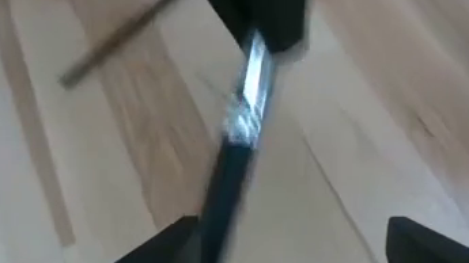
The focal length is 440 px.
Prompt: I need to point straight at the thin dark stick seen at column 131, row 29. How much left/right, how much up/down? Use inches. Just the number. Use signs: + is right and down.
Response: -3.5, -1.3

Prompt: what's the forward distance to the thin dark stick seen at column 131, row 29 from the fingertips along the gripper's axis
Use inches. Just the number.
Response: 7.7

